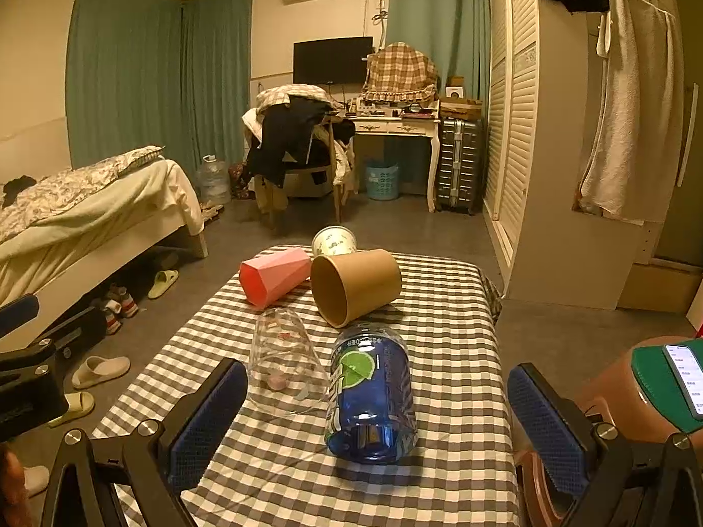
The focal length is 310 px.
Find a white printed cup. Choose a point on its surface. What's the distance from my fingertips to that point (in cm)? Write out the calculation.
Where the fingertips would meet: pixel (380, 358), depth ≈ 12.9 cm
White printed cup: pixel (333, 241), depth ≈ 45.5 cm
Ahead = object depth - fingertip depth = 45.5 - 12.9 = 32.6 cm
Right of the fingertips ≈ -6.6 cm
Down from the fingertips ≈ -8.2 cm
Distance = sqrt(ahead^2 + right^2 + down^2) = sqrt(32.6^2 + (-6.6)^2 + (-8.2)^2) = 34.3 cm
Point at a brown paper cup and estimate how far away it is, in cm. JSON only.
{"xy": [355, 283], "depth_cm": 34.6}
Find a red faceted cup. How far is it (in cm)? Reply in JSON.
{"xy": [273, 275], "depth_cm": 39.6}
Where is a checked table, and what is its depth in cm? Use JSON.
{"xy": [455, 515], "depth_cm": 17.2}
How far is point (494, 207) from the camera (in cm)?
188.5
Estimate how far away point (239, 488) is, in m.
0.187
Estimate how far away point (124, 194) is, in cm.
97.3
